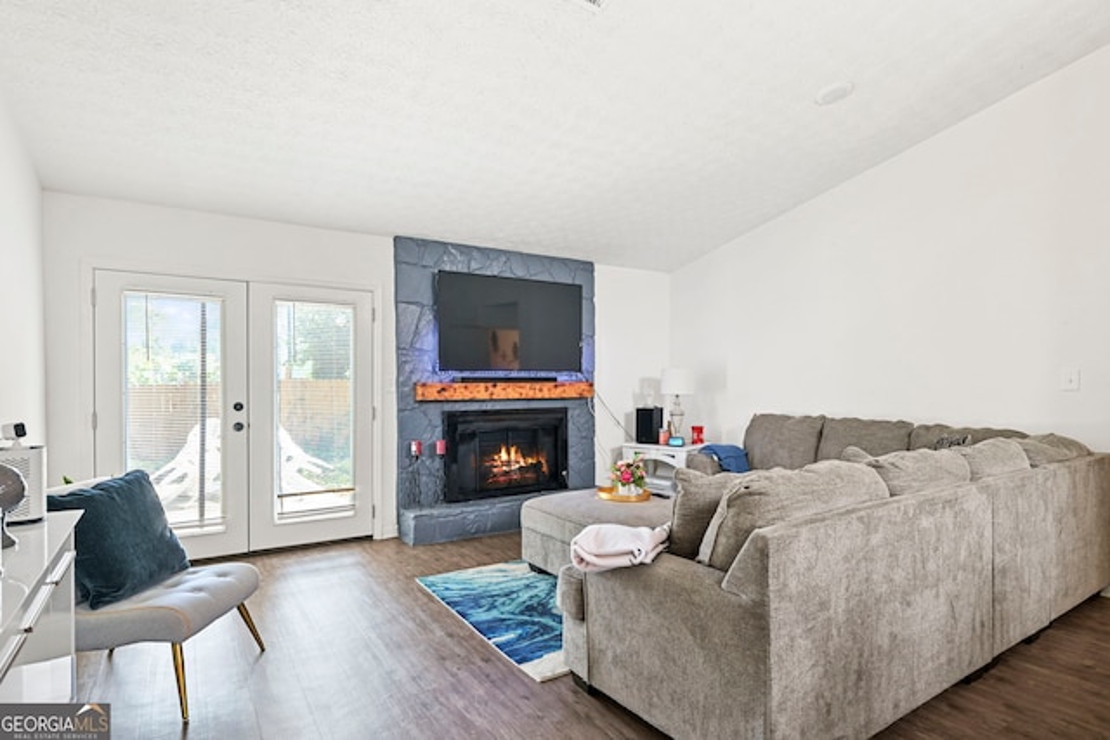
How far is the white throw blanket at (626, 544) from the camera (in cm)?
213.9
